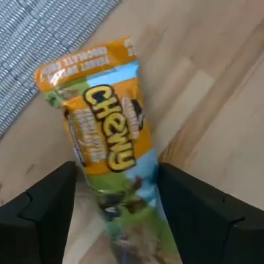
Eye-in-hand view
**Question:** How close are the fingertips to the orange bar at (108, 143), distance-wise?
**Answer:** Around 2.6 centimeters.

